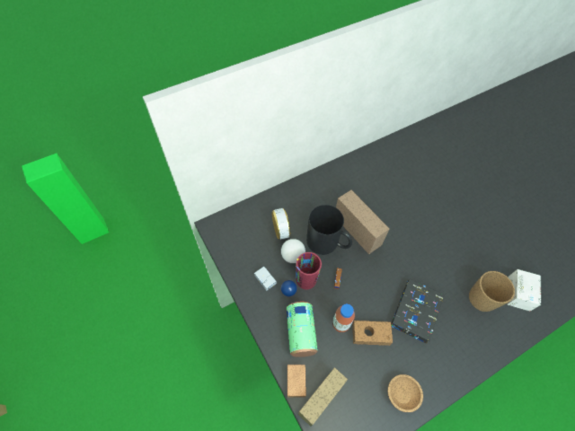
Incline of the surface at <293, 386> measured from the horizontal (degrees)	0°
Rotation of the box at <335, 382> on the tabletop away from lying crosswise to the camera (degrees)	48°
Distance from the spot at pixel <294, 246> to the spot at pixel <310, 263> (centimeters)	6.3 cm
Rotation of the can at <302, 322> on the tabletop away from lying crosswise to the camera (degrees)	85°
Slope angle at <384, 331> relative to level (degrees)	1°
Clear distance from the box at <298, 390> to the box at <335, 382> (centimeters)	1.1 cm
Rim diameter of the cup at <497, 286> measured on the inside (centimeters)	8.0 cm
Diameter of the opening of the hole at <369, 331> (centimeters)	2.6 cm
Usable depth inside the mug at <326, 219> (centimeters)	11.6 cm
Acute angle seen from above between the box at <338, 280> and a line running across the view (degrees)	79°
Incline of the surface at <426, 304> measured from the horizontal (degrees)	0°
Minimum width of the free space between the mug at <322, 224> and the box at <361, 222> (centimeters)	3.4 cm
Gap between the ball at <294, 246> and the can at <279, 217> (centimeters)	1.2 cm
